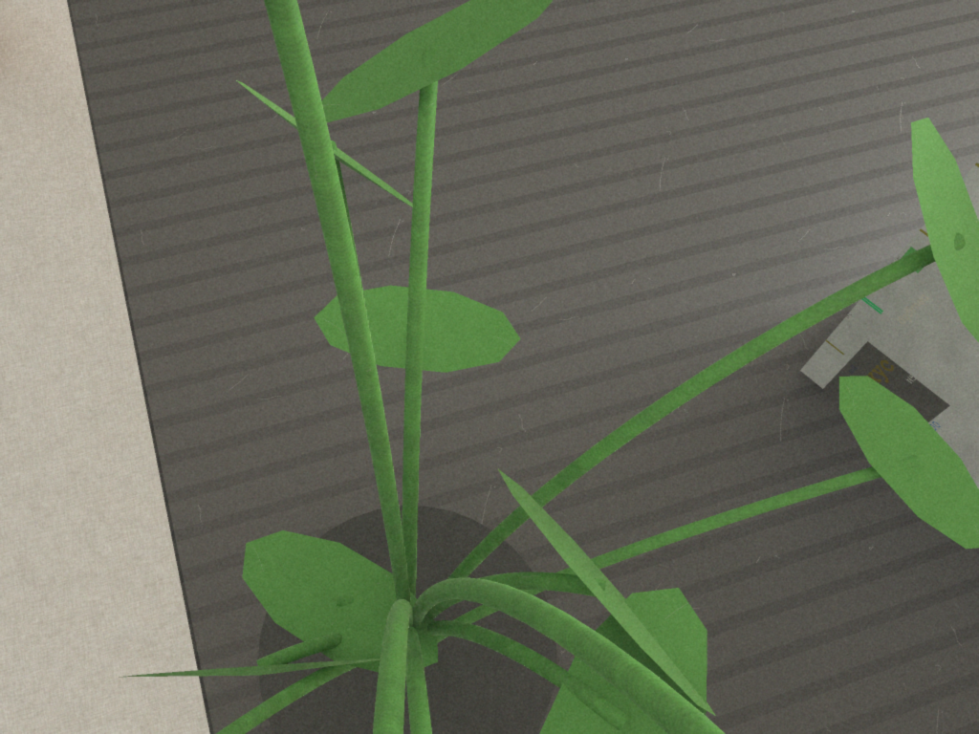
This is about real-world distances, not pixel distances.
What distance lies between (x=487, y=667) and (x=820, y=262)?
0.32m

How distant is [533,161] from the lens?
55.7 cm

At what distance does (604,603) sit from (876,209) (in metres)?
0.44

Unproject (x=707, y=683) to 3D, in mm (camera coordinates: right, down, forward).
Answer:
(100, 146, 436)

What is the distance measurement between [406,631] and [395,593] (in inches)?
4.91

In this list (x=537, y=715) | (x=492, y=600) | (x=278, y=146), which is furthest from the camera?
(x=278, y=146)

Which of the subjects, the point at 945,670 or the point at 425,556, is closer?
the point at 425,556

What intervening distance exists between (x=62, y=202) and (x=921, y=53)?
1151mm

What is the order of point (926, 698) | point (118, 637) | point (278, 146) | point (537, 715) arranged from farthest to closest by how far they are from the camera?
point (118, 637) > point (278, 146) > point (926, 698) > point (537, 715)

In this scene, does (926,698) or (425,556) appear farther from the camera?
(926,698)

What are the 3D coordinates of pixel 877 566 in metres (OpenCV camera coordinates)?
(0.190, 0.098, 0.465)

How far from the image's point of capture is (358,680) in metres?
0.34

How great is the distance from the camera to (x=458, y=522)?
362 mm

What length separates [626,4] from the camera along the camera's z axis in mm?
617

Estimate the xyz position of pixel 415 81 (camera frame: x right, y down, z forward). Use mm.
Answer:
(-16, -62, 207)

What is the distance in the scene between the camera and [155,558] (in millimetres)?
1141

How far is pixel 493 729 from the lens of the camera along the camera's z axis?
0.33m

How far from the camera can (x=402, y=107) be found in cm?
56.8

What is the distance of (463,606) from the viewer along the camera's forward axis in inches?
13.71

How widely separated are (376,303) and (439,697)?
0.14m

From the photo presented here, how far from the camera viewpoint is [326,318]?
1.061 feet

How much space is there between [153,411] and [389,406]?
0.12m

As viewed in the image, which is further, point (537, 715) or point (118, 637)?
point (118, 637)
